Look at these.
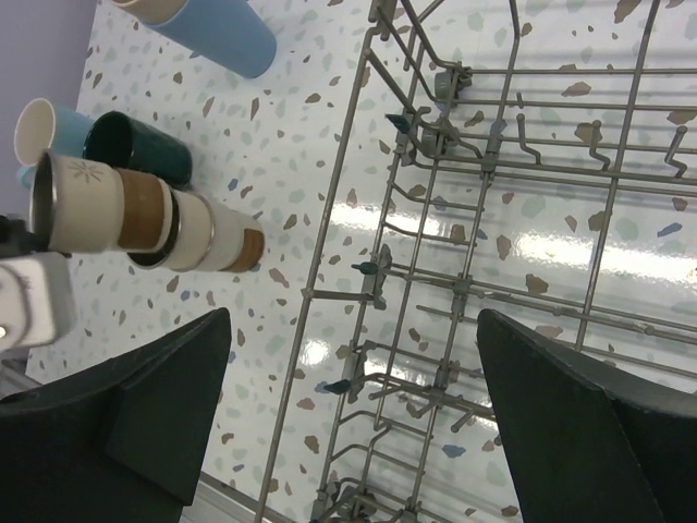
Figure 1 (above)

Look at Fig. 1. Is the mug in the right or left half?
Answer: left
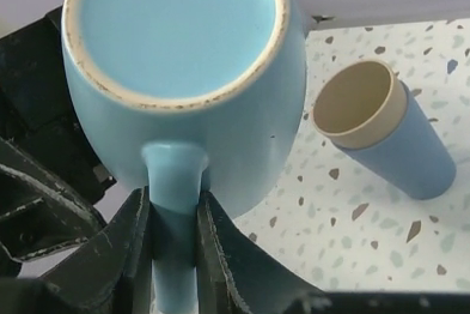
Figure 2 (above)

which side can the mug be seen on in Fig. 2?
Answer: right
